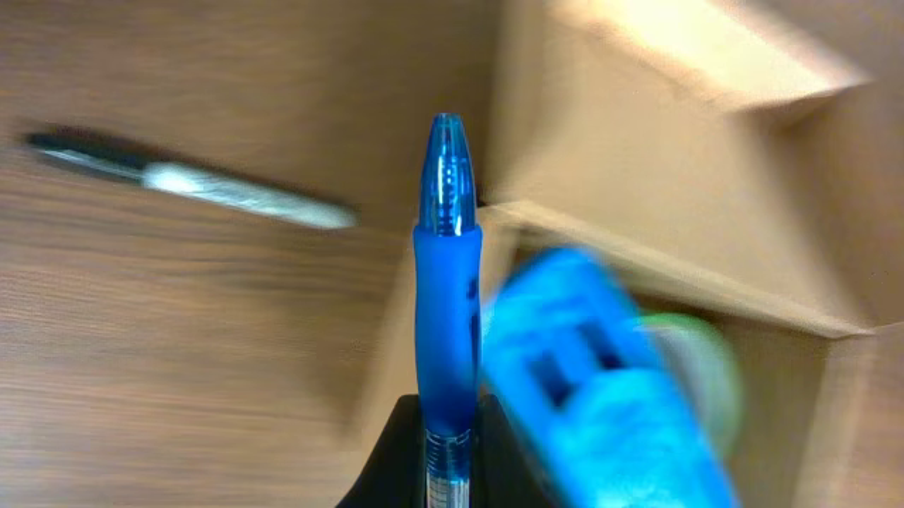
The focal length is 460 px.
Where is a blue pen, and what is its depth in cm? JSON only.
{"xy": [447, 230], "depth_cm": 7.1}
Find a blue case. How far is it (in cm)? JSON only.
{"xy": [585, 388], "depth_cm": 17.0}
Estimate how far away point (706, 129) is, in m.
0.238
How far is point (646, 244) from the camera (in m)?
0.177
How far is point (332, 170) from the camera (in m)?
0.236
